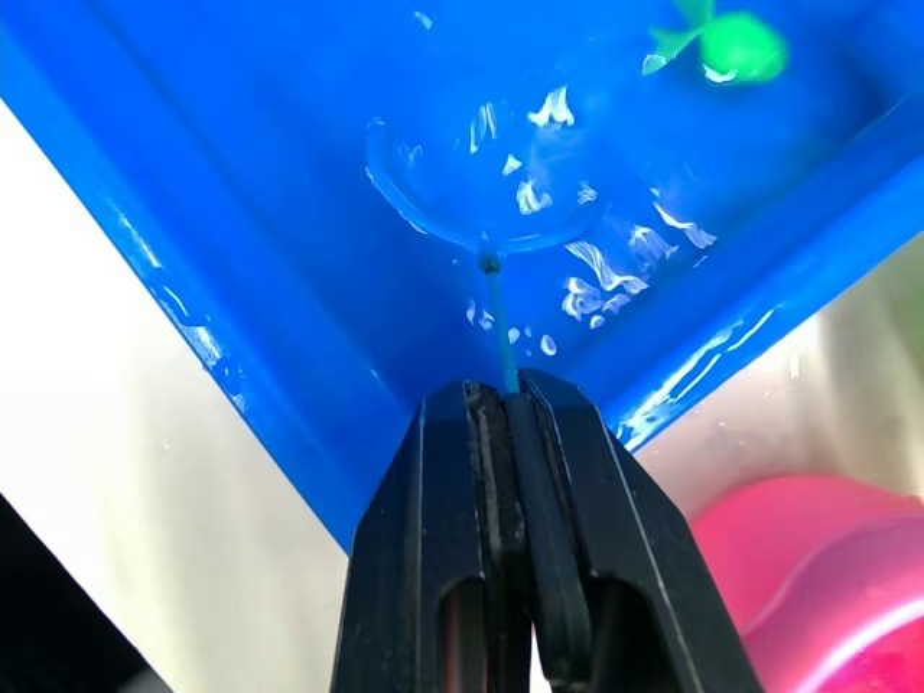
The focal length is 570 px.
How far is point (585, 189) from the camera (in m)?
0.160
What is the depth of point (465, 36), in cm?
16.5
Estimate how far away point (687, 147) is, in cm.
16.3
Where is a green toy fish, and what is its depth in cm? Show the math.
Pixel: (742, 49)
Endpoints: (653, 35), (787, 47)
Size in pixels = sqrt((787 - 653)**2 + (47 - 35)**2) = 135 px
True size ~ 3.7 cm
Depth = focal length * true size / size in pixels = 570 * 3.7 / 135 = 15.6 cm
